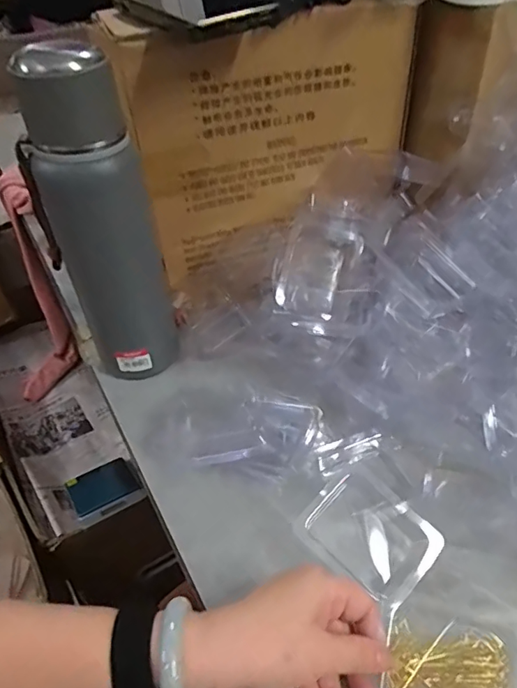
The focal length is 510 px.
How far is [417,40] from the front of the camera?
0.52 meters

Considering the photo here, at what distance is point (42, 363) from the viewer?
3.556 ft

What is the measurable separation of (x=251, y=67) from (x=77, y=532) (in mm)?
657

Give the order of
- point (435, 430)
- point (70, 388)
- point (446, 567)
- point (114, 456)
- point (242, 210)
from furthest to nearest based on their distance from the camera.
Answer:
point (70, 388)
point (114, 456)
point (242, 210)
point (435, 430)
point (446, 567)

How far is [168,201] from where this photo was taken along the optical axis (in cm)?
51.9

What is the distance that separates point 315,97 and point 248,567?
43.1cm

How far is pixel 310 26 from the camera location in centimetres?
47.8

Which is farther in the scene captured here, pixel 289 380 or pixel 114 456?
pixel 114 456

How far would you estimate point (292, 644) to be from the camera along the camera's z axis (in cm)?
25.3

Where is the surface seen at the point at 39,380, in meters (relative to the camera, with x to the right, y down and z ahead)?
(-0.443, 0.082, 1.046)

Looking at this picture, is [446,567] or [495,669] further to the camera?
[446,567]

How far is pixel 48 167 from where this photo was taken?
0.40 meters

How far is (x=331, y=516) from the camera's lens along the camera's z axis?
38.5 cm

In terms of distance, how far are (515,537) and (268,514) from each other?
191 millimetres

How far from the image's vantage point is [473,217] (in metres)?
0.46

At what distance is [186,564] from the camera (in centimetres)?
36.3

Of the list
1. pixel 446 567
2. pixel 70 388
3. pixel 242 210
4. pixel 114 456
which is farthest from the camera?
pixel 70 388

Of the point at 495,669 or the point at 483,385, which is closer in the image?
the point at 495,669

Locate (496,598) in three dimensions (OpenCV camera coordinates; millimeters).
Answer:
(168, 180, 331)

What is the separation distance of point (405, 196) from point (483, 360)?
0.19m

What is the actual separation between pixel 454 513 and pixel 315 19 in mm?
433

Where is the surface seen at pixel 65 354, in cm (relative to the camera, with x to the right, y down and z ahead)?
(-39.5, 3.1, 106.5)

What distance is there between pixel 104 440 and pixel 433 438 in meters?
0.67
